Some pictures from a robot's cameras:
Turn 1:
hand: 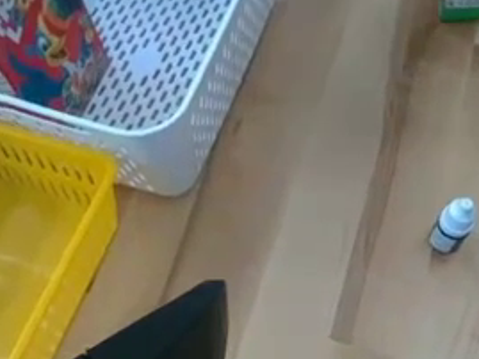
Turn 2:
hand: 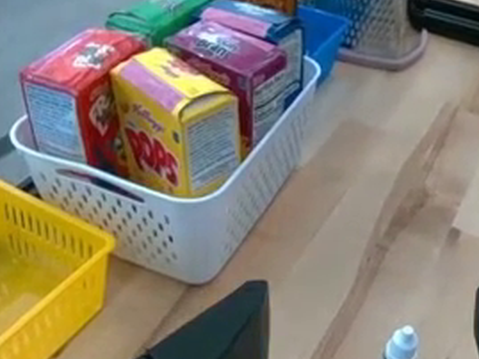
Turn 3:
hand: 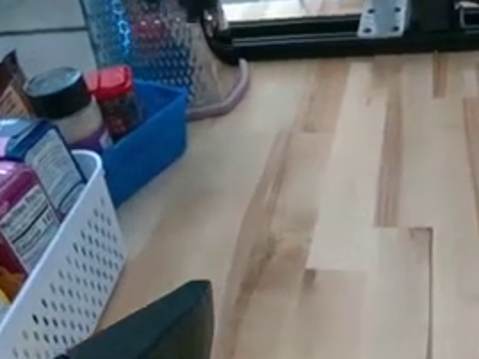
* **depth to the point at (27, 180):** 13.4 in
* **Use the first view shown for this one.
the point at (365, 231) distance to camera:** 12.8 in
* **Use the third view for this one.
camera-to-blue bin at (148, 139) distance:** 20.1 in
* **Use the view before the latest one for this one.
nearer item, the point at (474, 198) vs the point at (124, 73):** The point at (124, 73)
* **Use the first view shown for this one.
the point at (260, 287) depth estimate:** 12.4 in
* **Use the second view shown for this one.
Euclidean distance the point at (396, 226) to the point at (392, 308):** 3.2 in
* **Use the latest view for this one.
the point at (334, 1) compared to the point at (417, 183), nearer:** The point at (417, 183)
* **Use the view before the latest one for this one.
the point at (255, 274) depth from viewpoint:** 15.7 in
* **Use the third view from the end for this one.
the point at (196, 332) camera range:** 3.4 in
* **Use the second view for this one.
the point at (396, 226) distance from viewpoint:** 17.0 in
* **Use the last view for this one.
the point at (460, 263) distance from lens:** 14.7 in
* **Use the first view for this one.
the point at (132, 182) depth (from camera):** 12.7 in
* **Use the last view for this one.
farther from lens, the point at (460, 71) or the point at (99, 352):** The point at (460, 71)
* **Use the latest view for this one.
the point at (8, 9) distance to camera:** 145.7 in
